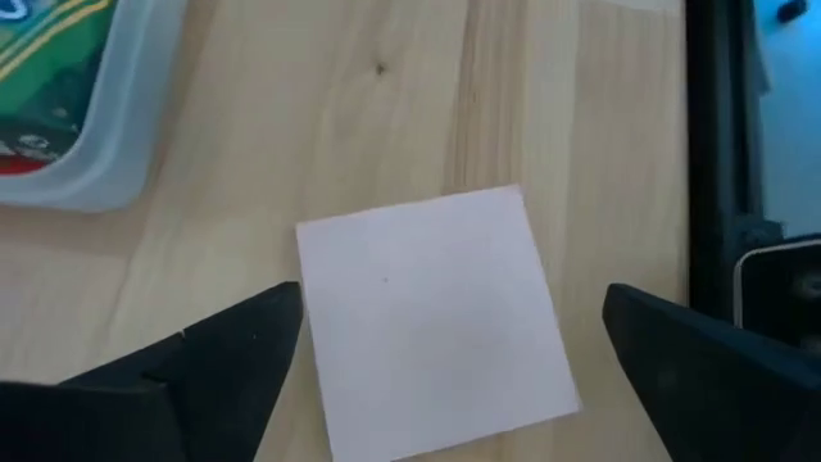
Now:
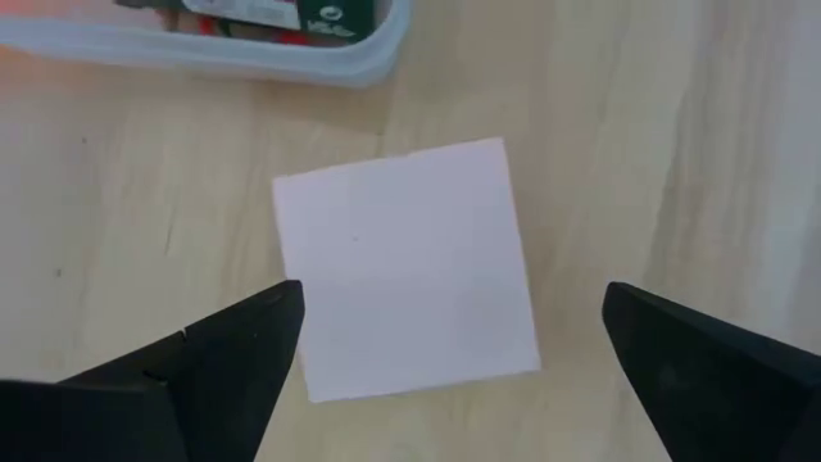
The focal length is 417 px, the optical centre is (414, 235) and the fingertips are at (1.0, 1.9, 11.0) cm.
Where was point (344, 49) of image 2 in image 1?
[41, 172]
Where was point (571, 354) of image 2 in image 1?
out of view
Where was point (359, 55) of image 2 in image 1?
[60, 179]
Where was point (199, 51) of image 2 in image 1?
out of view
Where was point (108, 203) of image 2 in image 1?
out of view
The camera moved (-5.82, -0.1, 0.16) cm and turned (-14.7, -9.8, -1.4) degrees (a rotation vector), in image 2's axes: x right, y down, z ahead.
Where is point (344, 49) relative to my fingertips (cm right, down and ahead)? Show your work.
Match in image 1: (41, 172)
Lens distortion: small
With the camera's turn undone = (41, 172) rotated by (14.7, 9.8, 1.4) degrees = (135, 63)
Disparity in x = 135 − 344 = -209 px
Pixels from centre = 135 − 414 = -279 px
Depth = (focal length × move right − pixels from centre × move ahead) ÷ disparity = (417 × (-5.82) − (-279) × 0.16) ÷ (-209) = (-2426.94 − (-44.64)) ÷ (-209) = -2382.3 ÷ (-209) = 11.4 cm
Right of the camera = (x − centre x) × depth ÷ focal length = (344 − 414) × 11.4 ÷ 417 = -1.9 cm
Down from the camera = (y − centre y) × depth ÷ focal length = (49 − 235) × 11.4 ÷ 417 = -5.1 cm
From the fingertips = (right, down, depth) − fingertips = (-1.9, -5.1, 11.4) − (1.0, 1.9, 11.0) = (-2.9, -7.0, 0.4) cm
If I closed now, would that point be between the fingertips? no
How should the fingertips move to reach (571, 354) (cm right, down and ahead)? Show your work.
Match in image 1: out of view, so can't triangulate
Estimated depth ≈ 13.8 cm
Right of the camera = (x − centre x) × depth ÷ focal length = (571 − 414) × 13.8 ÷ 417 = 5.2 cm
Down from the camera = (y − centre y) × depth ÷ focal length = (354 − 235) × 13.8 ÷ 417 = 3.9 cm
From the fingertips = (right, down, depth) − fingertips = (5.2, 3.9, 13.8) − (1.0, 1.9, 11.0) = (4.2, 2.0, 2.8) cm
If I closed now, would that point be between the fingertips? no
